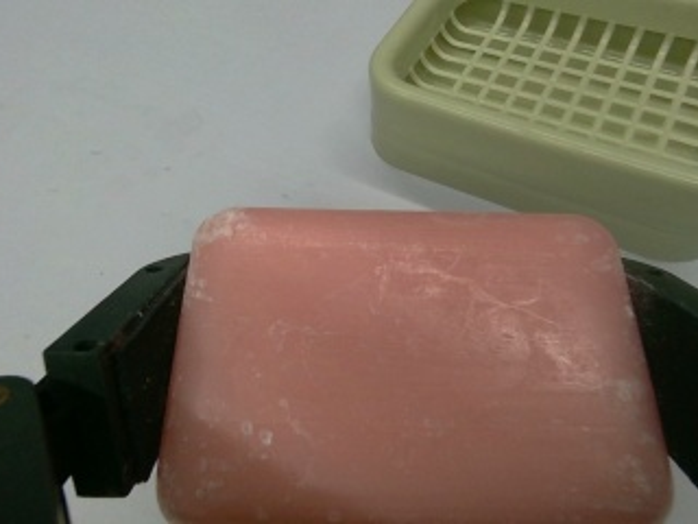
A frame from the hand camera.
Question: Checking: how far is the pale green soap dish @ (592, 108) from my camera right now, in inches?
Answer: 6.2in

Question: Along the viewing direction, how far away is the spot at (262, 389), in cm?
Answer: 6.8cm

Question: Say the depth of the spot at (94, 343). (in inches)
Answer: 2.5in

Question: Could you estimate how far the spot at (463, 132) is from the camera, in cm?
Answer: 14.4cm

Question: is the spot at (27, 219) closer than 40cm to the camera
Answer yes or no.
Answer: yes

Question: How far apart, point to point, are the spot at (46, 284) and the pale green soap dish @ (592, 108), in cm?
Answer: 20.0cm

